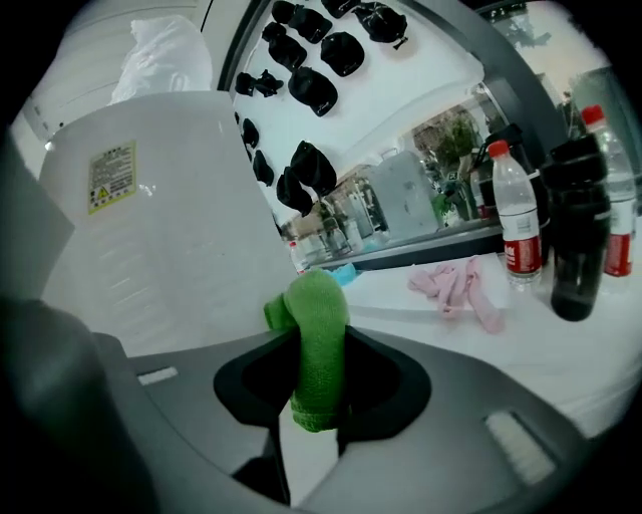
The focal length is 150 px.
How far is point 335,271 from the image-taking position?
0.575 metres

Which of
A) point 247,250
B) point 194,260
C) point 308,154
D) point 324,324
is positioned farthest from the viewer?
point 308,154

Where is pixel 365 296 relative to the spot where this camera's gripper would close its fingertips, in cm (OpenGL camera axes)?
(11.6, -5.5, -26.1)

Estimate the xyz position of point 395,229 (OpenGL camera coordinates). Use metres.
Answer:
(0.289, 0.096, -0.561)

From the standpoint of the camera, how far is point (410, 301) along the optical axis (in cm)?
25.9

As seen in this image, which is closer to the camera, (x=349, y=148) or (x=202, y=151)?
(x=202, y=151)

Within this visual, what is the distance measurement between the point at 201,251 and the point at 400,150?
56.6cm

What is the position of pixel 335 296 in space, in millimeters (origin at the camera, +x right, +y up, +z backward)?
(9, -29, -100)

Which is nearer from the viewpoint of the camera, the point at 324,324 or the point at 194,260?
the point at 324,324

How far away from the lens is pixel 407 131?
337 mm

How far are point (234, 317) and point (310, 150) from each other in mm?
594

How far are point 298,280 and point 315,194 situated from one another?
64.2 cm

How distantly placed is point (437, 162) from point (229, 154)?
1.724 ft

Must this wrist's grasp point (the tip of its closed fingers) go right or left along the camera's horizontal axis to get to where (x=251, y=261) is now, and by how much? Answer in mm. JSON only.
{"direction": "left", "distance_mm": 64}

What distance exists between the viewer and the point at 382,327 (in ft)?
0.819

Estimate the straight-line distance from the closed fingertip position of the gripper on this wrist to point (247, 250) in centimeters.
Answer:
9.5

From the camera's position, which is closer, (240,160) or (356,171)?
(240,160)

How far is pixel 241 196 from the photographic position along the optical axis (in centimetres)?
14.4

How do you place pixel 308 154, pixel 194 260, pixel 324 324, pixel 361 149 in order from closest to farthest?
pixel 324 324 < pixel 194 260 < pixel 361 149 < pixel 308 154

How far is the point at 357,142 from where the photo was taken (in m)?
0.439

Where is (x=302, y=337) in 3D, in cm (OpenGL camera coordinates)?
(-1.3, -5.3, -8.8)

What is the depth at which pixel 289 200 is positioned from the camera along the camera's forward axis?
0.692 meters

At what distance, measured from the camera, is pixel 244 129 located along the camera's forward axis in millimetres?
808

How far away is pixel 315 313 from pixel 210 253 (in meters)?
0.108

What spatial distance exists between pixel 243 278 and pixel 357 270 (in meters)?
0.479

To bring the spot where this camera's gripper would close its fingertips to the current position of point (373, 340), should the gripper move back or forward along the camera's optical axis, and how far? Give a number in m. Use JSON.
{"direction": "back", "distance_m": 0.031}

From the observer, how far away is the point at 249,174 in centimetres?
15.2
